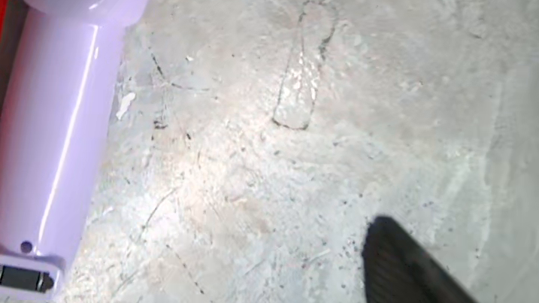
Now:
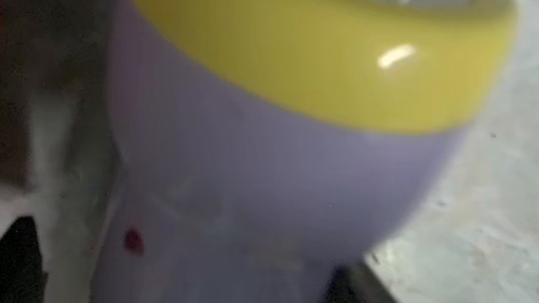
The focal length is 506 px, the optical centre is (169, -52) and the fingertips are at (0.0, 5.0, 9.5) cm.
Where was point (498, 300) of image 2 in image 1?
[256, 162]
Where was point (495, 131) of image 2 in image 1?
[234, 53]
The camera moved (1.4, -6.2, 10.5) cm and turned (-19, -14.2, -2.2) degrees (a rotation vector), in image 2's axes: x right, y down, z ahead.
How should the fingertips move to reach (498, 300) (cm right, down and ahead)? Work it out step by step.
Match in image 1: (256, 162)
Lens distortion: small
Without the rotation = (256, 162) rotated by (19, 14.2, 2.2) degrees = (376, -4)
Parallax in y = -4 - 300 = -304 px
Pixels from centre = -4 - (-52) = 48 px
Depth = (focal length * move down - pixels from centre * move ahead) / parallax = (506 * (-6.2) - 48 * 10.5) / (-304) = (-3137.2 - 504) / (-304) = -3641.2 / (-304) = 12.0 cm
Right of the camera ~ 7.8 cm
Down from the camera ~ 7.8 cm
Offset = (right, down, depth) - fingertips = (7.8, 7.8, 12.0) - (0.0, 5.0, 9.5) = (7.8, 2.8, 2.5) cm
Would the fingertips close on that exact spot? no
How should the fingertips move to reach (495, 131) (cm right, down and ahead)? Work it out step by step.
Match in image 1: (234, 53)
Lens distortion: small
Without the rotation = (234, 53) rotated by (19, 14.2, 2.2) degrees = (367, -111)
Parallax in y = -111 - 131 = -242 px
Pixels from centre = -111 - (-52) = -59 px
Depth = (focal length * move down - pixels from centre * move ahead) / parallax = (506 * (-6.2) - (-59) * 10.5) / (-242) = (-3137.2 - (-619.5)) / (-242) = -2517.7 / (-242) = 10.4 cm
Right of the camera ~ 6.7 cm
Down from the camera ~ 3.5 cm
Offset = (right, down, depth) - fingertips = (6.7, 3.5, 10.4) - (0.0, 5.0, 9.5) = (6.7, -1.5, 0.9) cm
Would the fingertips close on that exact spot? no
